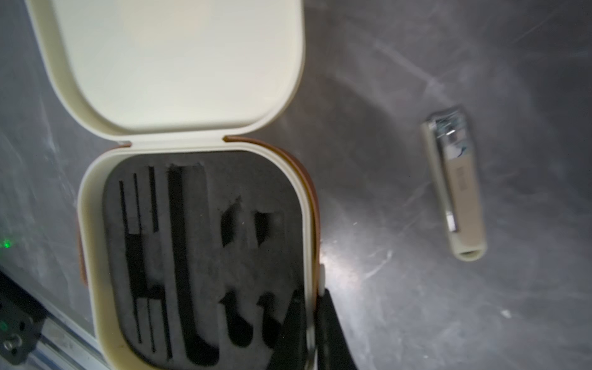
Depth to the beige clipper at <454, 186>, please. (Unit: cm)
13.4 cm
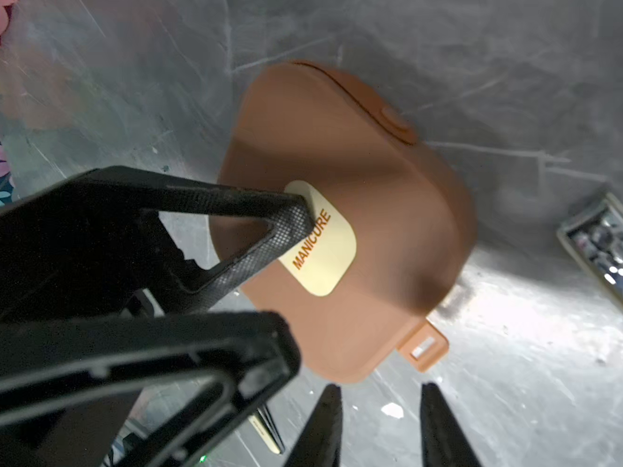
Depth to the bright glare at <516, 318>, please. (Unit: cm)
11.2 cm
